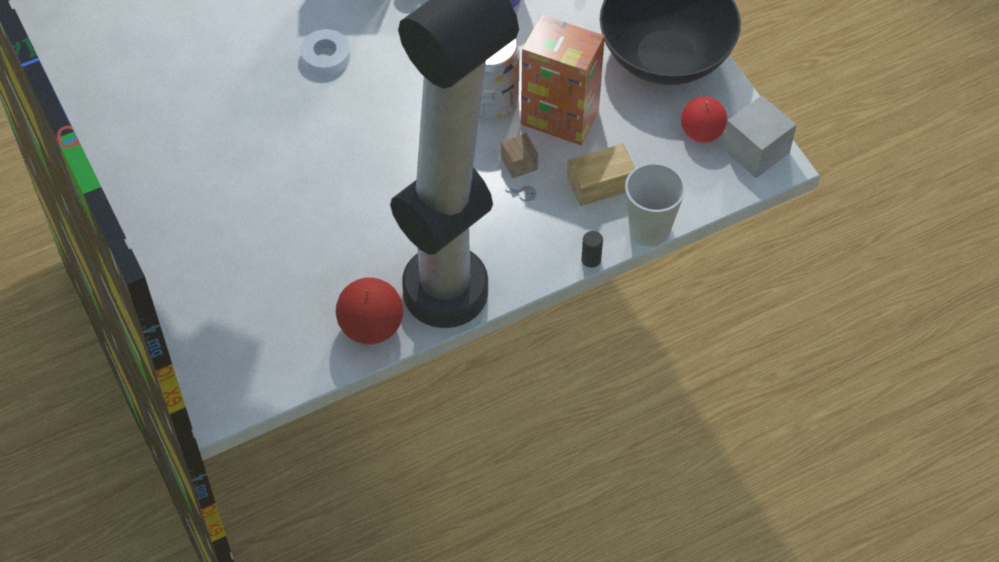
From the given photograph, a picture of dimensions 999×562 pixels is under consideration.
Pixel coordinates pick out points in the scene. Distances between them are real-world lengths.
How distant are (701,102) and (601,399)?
36.29 inches

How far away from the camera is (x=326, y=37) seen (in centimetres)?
248.2

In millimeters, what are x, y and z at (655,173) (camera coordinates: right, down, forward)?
(198, -136, 2287)

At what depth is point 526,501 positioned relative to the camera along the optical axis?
307.4 centimetres

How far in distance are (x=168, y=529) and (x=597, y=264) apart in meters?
1.105

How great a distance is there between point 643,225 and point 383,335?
0.359 meters

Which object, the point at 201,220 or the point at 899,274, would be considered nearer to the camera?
the point at 201,220

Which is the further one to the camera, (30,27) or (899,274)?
(899,274)

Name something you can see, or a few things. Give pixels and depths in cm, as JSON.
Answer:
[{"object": "key", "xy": [524, 192], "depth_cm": 236.4}]

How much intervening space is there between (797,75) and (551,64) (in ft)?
4.540

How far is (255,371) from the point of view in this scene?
222.4cm

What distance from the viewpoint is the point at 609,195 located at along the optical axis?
235.9 cm

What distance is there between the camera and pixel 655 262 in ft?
10.929

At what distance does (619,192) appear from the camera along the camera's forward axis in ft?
7.744

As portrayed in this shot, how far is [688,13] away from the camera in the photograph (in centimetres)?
250.5

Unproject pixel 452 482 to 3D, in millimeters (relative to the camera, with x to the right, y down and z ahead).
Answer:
(-80, 347, 3093)

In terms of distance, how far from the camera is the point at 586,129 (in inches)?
94.66

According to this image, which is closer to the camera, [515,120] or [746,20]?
[515,120]
